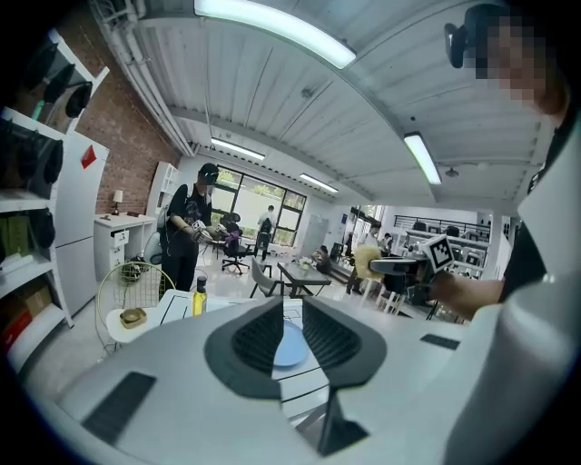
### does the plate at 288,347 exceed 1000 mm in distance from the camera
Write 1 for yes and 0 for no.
0

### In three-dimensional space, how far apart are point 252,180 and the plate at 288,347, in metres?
4.846 m

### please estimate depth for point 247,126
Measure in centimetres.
226.1 cm

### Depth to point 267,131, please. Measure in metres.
2.321 m

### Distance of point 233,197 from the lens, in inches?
173.6 in

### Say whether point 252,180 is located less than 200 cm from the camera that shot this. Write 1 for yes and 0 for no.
0

